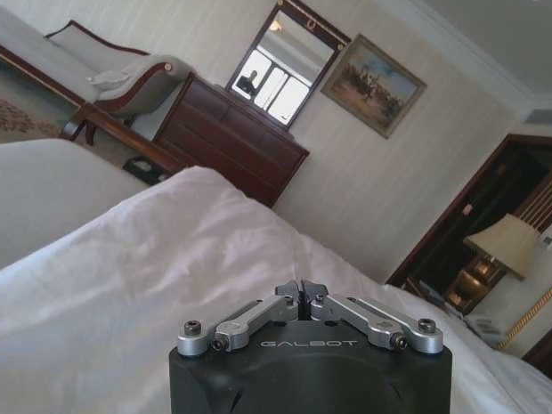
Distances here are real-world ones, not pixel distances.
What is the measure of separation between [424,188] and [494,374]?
8.326ft

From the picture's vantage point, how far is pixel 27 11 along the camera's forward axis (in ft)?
10.077

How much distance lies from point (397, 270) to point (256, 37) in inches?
105.30

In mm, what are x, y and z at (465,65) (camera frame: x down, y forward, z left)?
(-1322, 3247, -1766)

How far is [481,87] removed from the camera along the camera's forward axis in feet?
10.852

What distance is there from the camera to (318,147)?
3.430m

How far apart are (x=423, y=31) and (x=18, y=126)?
10.803ft

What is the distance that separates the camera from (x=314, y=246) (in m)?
1.485

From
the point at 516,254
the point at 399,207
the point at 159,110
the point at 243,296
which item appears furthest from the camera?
the point at 399,207

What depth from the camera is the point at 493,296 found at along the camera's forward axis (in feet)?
8.063

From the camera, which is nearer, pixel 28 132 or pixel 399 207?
pixel 28 132

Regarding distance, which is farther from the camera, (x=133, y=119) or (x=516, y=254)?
(x=133, y=119)

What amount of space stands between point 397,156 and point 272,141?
1337 millimetres

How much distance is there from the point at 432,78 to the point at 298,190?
1637 mm

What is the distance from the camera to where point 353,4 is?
3.109 m

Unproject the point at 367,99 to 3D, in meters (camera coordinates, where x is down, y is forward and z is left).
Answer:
(-1.018, 3.311, -0.863)

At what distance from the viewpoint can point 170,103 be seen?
10.353 ft

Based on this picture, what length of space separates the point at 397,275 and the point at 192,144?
7.992ft

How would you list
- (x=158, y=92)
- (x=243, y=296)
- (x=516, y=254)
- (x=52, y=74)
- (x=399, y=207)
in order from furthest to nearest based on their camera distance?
1. (x=399, y=207)
2. (x=158, y=92)
3. (x=52, y=74)
4. (x=516, y=254)
5. (x=243, y=296)

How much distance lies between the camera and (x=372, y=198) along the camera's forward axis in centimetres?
356.6

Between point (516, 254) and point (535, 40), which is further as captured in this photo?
point (535, 40)

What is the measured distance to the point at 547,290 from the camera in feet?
6.994

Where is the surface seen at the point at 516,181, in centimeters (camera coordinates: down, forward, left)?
(-24.3, 325.3, -226.3)
